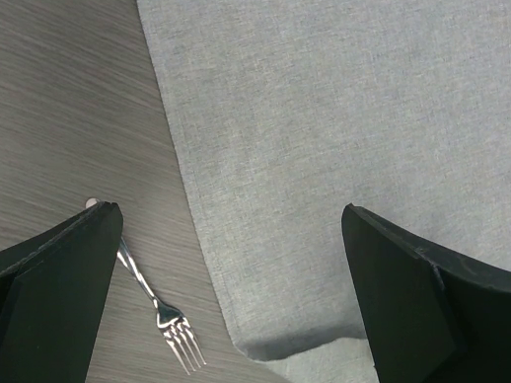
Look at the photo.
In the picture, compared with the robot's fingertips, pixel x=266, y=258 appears lower.
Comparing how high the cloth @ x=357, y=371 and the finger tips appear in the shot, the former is lower.
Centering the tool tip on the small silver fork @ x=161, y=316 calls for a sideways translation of 6.2 centimeters to the left.
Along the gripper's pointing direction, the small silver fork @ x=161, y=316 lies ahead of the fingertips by 2.9 centimeters.
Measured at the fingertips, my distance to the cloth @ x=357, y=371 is 31.2 centimeters.
